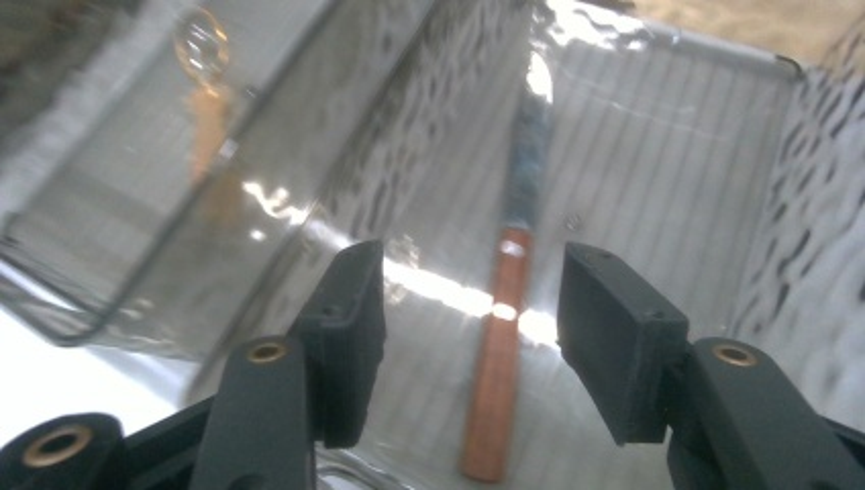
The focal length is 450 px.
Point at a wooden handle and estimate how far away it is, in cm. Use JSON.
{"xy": [484, 446], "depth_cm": 16.8}
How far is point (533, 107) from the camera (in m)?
0.23
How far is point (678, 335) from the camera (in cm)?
6.8
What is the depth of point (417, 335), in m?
0.19
